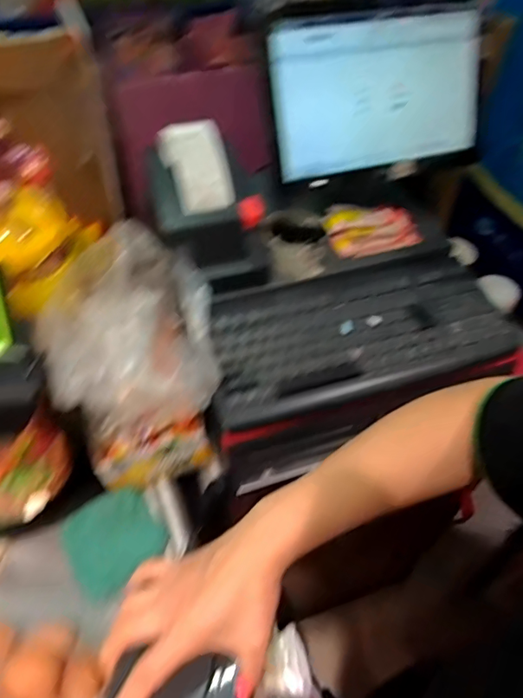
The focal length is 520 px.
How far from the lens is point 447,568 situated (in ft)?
4.13

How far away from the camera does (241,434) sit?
1.917ft

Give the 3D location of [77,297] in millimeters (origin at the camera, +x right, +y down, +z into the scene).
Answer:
(-227, -64, 643)

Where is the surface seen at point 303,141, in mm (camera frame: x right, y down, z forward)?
(62, -304, 765)

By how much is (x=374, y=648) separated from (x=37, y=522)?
100.0cm

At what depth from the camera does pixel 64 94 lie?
62.6 centimetres

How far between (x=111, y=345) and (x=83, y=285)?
16.2 cm

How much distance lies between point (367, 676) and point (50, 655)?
3.311 feet

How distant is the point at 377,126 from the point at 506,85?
0.16 meters

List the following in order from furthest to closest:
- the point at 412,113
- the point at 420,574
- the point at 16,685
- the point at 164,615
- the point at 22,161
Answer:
the point at 420,574 → the point at 412,113 → the point at 22,161 → the point at 16,685 → the point at 164,615

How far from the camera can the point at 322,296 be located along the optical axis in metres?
0.66

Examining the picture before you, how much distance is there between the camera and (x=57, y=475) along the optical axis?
58.4 centimetres

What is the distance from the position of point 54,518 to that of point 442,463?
448mm

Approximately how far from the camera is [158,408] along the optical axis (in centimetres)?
58.8

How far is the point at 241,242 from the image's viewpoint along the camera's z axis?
63.2 cm

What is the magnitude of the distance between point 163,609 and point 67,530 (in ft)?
0.76

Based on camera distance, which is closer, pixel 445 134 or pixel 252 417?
pixel 252 417

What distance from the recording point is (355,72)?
2.039 feet

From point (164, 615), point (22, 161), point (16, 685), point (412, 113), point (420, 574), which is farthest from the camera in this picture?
point (420, 574)

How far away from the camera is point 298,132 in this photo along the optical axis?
754 mm

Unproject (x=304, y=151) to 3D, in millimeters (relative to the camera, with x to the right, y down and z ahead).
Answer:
(64, -296, 783)

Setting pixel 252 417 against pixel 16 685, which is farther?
pixel 252 417

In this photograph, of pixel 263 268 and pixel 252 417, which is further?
pixel 263 268
